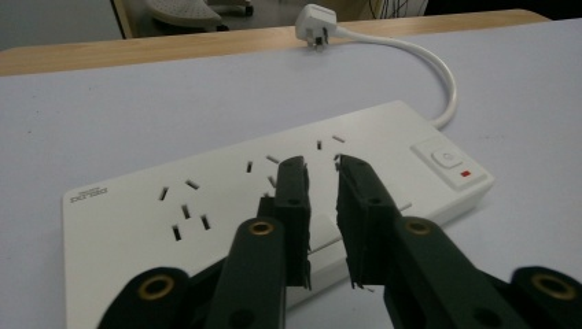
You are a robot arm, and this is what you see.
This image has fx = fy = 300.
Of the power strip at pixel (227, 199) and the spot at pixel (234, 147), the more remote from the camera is the spot at pixel (234, 147).
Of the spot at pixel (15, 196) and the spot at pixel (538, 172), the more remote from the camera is the spot at pixel (538, 172).
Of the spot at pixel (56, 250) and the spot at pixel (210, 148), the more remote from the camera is the spot at pixel (210, 148).
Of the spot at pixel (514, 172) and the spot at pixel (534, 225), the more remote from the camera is the spot at pixel (514, 172).
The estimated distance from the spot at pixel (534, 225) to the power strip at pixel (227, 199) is 18.7 cm.
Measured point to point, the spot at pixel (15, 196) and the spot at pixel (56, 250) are 4.7 cm apart.
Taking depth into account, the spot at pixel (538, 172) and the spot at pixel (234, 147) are 21.9 cm apart.
